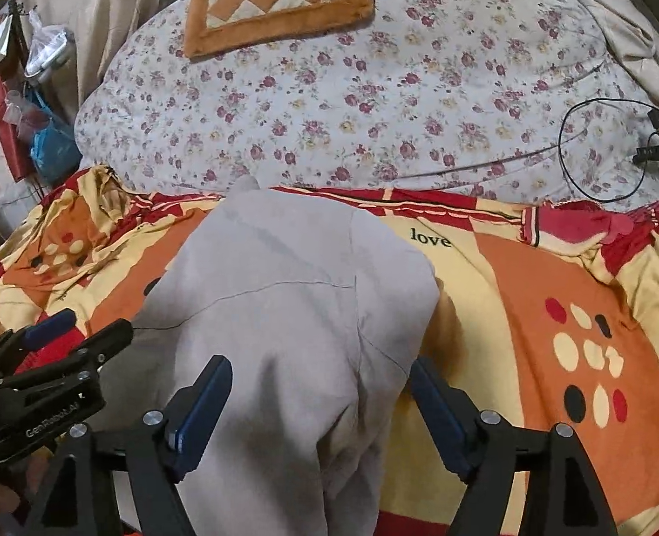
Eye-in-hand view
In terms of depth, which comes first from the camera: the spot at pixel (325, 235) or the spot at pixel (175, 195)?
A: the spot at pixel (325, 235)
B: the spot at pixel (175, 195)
A
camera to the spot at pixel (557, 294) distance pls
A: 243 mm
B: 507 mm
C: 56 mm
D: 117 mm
A
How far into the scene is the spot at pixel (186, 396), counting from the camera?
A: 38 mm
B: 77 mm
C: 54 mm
B
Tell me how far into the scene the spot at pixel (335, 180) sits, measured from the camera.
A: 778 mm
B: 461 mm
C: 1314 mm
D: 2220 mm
B
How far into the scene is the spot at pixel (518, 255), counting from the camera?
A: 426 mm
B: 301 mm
B
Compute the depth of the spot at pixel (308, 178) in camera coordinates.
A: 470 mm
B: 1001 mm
A
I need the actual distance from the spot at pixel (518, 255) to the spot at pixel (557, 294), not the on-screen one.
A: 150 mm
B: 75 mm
B
